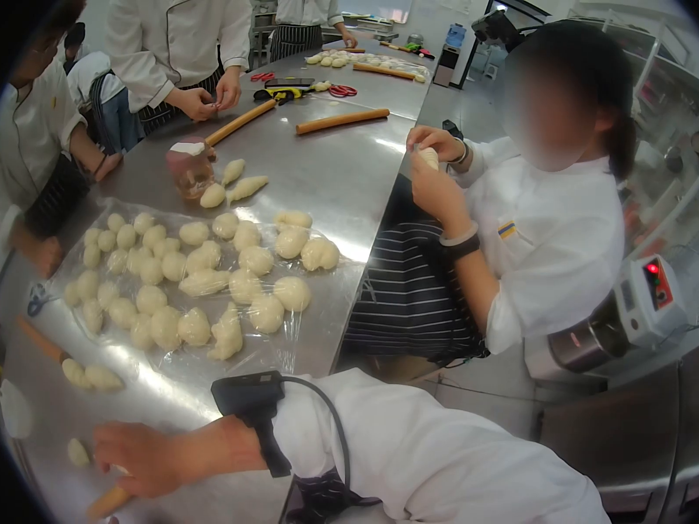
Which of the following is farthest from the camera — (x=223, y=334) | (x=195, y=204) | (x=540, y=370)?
(x=540, y=370)

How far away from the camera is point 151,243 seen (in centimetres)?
36.3

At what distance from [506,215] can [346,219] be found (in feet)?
0.912

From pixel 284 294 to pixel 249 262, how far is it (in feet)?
0.237

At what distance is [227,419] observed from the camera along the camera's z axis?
8.29 inches

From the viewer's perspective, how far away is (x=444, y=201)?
1.293ft

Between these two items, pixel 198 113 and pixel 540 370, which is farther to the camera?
pixel 540 370

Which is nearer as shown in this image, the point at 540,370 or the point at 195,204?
the point at 195,204

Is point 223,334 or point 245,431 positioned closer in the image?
point 245,431

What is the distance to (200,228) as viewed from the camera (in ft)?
1.273

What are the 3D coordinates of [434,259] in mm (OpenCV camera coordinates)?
(141, -5, 432)

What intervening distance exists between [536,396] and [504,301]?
1122 millimetres

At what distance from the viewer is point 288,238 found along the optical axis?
38.8 centimetres

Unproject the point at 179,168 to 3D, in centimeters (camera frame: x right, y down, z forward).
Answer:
(-31.8, -17.2, 40.3)

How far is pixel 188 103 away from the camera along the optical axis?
543mm

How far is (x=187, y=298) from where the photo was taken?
1.081 ft

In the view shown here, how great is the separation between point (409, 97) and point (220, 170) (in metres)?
0.730

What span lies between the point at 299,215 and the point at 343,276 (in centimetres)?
12.6

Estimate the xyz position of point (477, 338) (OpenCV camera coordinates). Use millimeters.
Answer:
(290, 177, 545)

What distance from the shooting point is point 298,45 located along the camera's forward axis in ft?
3.853

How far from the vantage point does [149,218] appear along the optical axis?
1.300ft

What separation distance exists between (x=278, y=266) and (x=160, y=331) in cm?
20.0

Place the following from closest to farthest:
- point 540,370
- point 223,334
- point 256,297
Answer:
point 223,334, point 256,297, point 540,370
